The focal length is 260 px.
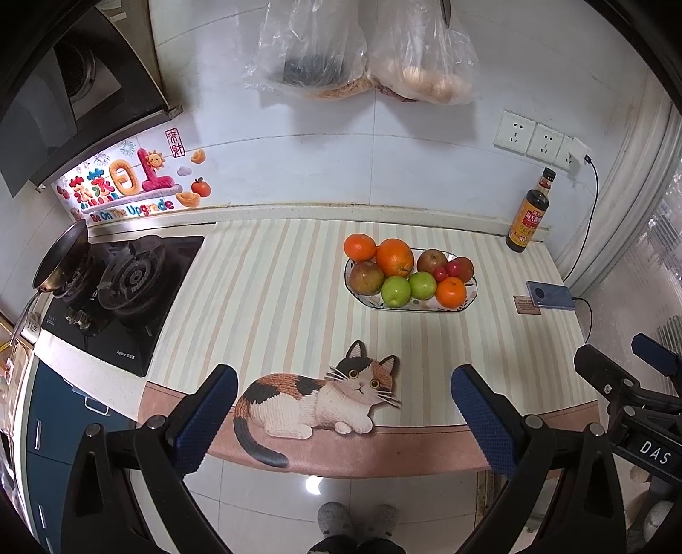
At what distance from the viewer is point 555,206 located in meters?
0.518

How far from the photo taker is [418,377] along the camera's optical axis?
0.415 m

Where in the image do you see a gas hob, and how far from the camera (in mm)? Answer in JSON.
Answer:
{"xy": [128, 294], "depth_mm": 486}

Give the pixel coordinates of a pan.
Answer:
(60,260)

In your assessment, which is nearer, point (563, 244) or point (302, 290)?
point (302, 290)

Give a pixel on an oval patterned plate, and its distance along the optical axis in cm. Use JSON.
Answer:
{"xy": [386, 304], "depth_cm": 46.3}

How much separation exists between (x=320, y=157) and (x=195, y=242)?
1.303ft

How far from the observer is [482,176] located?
504 mm

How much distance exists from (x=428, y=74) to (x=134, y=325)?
2.491ft

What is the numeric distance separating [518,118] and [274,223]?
0.639m

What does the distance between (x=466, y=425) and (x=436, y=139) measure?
0.544m

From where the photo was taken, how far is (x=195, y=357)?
434mm

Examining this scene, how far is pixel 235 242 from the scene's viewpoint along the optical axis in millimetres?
610

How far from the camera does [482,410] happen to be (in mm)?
80

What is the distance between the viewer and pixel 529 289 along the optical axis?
1.681ft

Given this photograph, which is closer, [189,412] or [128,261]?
[189,412]

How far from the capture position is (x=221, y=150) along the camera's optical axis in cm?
49.5

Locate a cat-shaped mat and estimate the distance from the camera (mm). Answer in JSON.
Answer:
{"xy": [320, 396], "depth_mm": 400}

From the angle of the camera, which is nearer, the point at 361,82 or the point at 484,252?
the point at 361,82

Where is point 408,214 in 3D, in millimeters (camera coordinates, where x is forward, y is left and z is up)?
(615, -163, 185)

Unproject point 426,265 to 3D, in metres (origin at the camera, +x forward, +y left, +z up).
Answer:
(0.487, -0.162, 0.047)
